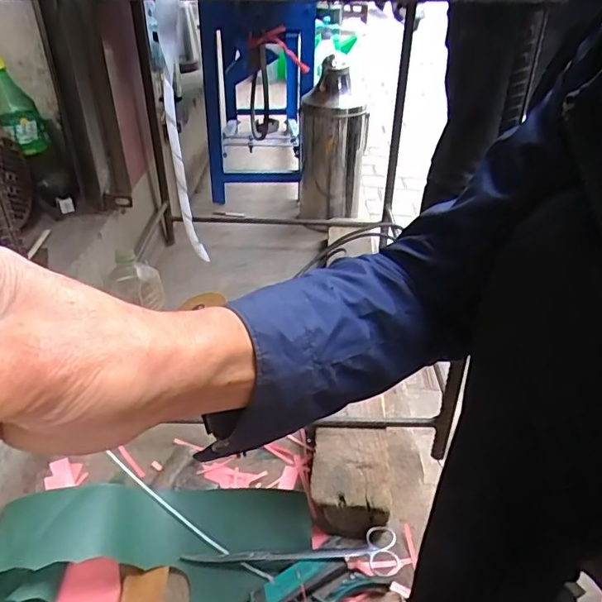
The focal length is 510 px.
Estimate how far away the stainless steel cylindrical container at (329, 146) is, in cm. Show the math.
Edges: (335, 53), (333, 219)
Real size ≈ 38.3 cm
Size in the image = sqrt((335 - 333)^2 + (219 - 53)^2) = 166 px
Depth = focal length * real size / size in the image = 510 * 38.3 / 166 = 117.7 cm
